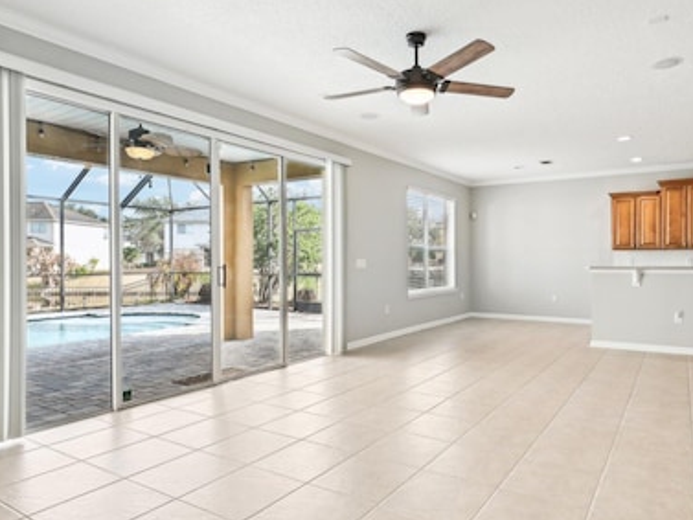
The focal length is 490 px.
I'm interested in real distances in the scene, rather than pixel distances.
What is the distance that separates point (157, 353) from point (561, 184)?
7.16 metres

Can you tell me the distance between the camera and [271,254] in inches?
250

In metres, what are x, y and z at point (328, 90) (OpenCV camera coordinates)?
(-0.14, -1.59, 4.67)

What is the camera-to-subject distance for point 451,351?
19.8 ft

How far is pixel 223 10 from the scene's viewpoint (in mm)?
3276

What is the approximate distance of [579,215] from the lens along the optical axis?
27.5ft

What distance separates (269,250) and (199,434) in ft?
10.8

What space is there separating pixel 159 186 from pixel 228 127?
2.78 ft

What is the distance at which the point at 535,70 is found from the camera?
3.96m

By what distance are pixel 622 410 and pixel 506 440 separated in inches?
47.3

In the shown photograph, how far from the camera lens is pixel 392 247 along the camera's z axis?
7120 mm

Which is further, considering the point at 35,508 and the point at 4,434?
the point at 4,434

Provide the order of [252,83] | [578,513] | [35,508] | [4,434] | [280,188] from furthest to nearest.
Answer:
[280,188]
[252,83]
[4,434]
[35,508]
[578,513]

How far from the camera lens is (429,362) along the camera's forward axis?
541 centimetres

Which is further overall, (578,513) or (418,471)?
(418,471)

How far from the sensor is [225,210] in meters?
6.98

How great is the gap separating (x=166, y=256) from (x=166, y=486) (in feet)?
8.12

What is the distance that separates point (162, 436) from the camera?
341 cm

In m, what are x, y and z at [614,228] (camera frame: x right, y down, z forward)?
(4.56, -0.53, 7.72)

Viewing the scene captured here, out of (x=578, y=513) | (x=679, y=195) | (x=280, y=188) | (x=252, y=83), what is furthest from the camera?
(x=679, y=195)

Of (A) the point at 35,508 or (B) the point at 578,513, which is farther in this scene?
(A) the point at 35,508

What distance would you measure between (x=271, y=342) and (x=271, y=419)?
10.7ft

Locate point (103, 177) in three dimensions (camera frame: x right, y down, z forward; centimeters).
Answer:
(-185, -64, 408)
